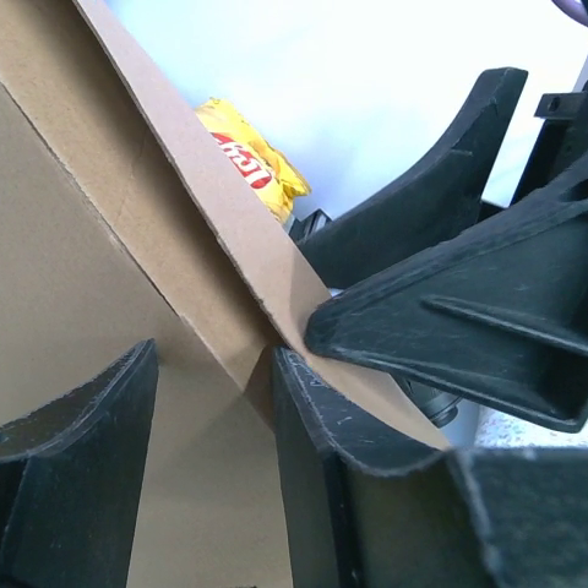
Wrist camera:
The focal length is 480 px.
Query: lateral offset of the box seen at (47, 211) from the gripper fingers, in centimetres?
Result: Something like 4.7 centimetres left.
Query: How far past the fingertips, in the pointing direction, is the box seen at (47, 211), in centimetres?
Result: 2.4 centimetres along the approach axis.
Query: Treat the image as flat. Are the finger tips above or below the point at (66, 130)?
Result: The finger tips appear below the point at (66, 130) in the image.
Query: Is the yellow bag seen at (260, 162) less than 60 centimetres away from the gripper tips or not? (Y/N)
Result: Y.
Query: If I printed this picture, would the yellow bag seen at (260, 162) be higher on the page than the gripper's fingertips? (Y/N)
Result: Y.
